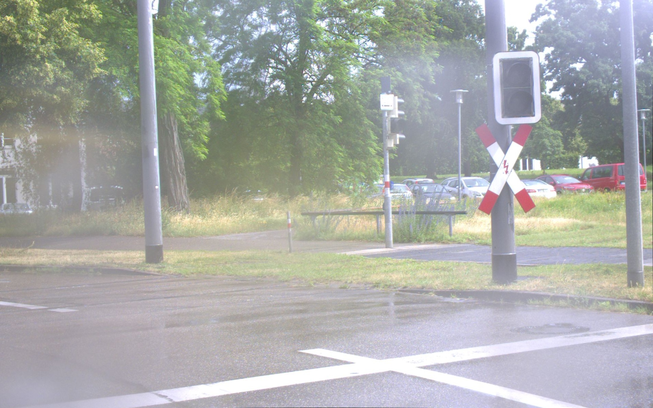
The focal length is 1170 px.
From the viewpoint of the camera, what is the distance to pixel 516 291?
15.6 metres

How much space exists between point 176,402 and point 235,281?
11.2 metres

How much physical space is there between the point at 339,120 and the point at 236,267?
75.4ft

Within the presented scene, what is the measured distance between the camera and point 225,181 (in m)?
46.5

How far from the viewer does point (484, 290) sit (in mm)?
15538

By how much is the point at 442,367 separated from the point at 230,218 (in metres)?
25.7

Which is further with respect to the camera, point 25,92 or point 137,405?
point 25,92

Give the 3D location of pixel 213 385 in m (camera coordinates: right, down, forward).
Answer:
(-0.85, 1.42, 8.93)

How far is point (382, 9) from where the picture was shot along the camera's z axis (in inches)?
1646

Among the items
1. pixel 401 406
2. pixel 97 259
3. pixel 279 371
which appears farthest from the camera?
pixel 97 259

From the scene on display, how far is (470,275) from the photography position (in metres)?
18.4

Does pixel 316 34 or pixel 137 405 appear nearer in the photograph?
pixel 137 405

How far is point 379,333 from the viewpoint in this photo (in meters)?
11.7

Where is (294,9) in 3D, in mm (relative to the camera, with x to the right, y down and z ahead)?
(-1116, -7026, 43187)

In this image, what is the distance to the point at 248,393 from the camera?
8.55 metres

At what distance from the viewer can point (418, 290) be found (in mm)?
16327

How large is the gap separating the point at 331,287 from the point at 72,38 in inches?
463

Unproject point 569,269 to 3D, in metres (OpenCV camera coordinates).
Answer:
(4.04, 1.14, 19.21)

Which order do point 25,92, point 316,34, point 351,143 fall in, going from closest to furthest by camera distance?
1. point 25,92
2. point 316,34
3. point 351,143

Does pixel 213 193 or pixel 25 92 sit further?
pixel 213 193

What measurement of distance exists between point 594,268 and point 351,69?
2298cm

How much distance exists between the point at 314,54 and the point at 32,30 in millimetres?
18890

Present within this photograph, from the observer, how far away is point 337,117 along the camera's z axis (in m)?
42.3
